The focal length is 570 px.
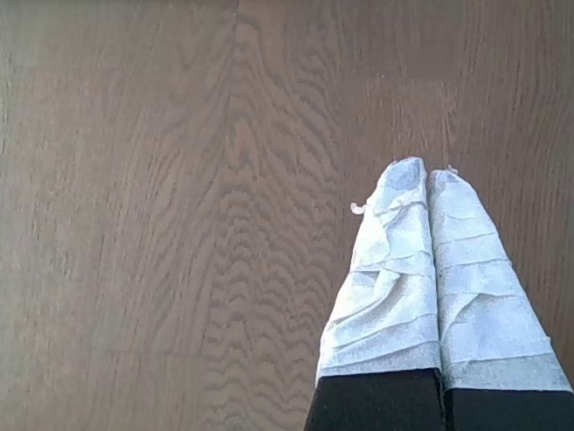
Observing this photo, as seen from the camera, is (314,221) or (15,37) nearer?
(314,221)

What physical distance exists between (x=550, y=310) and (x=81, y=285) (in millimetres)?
544

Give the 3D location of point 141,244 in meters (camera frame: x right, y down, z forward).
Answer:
(-0.167, 0.033, 0.694)

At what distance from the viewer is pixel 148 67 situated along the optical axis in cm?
72.1

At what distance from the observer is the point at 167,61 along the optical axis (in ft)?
2.357

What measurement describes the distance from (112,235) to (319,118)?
281 millimetres

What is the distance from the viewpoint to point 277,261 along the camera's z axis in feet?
2.187

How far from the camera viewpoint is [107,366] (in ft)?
2.236

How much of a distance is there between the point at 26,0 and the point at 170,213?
0.335m

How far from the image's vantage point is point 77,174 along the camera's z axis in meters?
0.717

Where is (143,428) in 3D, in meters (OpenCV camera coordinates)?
(-0.157, 0.239, 0.665)

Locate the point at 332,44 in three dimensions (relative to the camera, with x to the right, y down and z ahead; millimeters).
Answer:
(57, -211, 690)

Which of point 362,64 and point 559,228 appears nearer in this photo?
point 559,228

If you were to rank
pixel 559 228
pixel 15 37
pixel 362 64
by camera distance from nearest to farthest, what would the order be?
pixel 559 228 < pixel 362 64 < pixel 15 37

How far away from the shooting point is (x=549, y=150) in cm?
63.3

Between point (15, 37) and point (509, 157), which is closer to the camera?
point (509, 157)

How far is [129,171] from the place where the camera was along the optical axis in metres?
0.707

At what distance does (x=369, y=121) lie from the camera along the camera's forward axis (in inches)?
26.46

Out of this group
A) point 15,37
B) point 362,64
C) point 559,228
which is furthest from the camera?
point 15,37

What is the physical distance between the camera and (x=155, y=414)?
665 mm

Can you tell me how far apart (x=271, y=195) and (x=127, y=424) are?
0.997ft

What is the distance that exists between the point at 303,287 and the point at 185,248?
14.6 centimetres

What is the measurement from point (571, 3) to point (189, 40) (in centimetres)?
47.5
